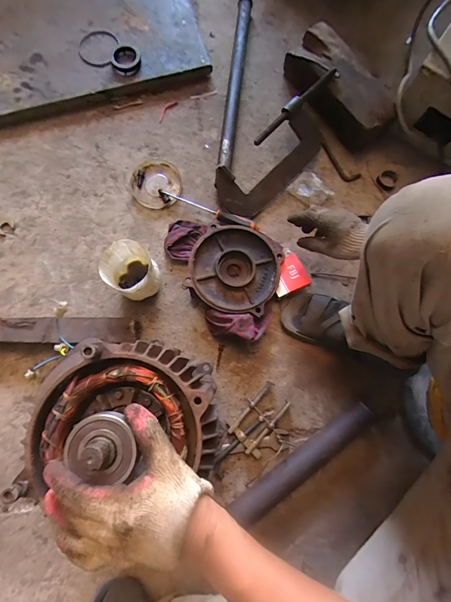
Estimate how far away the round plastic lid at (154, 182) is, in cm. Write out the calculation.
Opposite edges: (130, 184), (182, 184)
Real span ≈ 12.2 cm
Span in the image = 182 - 130 = 52 px
Focal length ≈ 310 px
Distance = focal length · real span / span in the image = 310 · 12.2 / 52 = 72.7 cm
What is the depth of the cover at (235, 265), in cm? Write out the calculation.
Opposite edges: (188, 271), (280, 271)
Real span ≈ 19.6 cm
Span in the image = 280 - 188 = 92 px
Distance = focal length · real span / span in the image = 310 · 19.6 / 92 = 66.0 cm
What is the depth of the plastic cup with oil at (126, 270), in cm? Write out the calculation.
Opposite edges: (98, 271), (160, 271)
Real span ≈ 12.5 cm
Span in the image = 160 - 98 = 62 px
Distance = focal length · real span / span in the image = 310 · 12.5 / 62 = 62.5 cm
